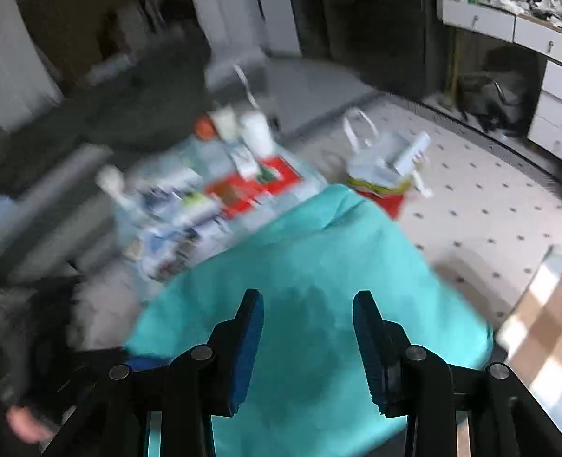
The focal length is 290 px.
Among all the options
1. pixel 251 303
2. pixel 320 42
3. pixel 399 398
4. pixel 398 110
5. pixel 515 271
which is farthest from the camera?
pixel 320 42

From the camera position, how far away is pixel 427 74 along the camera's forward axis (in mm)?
1226

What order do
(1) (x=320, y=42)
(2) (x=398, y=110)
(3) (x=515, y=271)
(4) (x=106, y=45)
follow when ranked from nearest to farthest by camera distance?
(3) (x=515, y=271), (2) (x=398, y=110), (1) (x=320, y=42), (4) (x=106, y=45)

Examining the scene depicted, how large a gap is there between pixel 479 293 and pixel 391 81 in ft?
4.369

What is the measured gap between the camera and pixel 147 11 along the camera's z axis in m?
2.682

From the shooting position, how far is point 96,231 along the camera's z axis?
121.2cm

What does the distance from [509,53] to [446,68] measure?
40.6 centimetres

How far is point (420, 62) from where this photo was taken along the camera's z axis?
3.956ft

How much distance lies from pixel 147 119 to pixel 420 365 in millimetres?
1029

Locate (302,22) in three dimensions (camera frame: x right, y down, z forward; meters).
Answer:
(0.132, -1.615, 1.815)

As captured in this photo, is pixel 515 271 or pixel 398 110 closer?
pixel 515 271

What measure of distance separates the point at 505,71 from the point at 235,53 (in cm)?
138.9

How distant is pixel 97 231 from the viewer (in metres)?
1.217

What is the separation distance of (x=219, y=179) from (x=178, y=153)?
246mm

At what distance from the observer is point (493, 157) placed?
41.94 inches

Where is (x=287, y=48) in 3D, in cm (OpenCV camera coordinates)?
(2.6, -156.9, 214.2)

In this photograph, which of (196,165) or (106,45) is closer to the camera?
(196,165)

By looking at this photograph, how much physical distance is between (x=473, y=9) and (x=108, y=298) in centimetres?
206.6

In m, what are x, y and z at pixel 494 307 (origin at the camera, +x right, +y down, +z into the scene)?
(0.652, 0.250, 0.674)

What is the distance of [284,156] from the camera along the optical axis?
2.534ft

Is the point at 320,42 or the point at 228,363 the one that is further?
the point at 320,42

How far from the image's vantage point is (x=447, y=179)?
103.0cm

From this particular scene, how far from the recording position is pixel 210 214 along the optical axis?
0.651 m
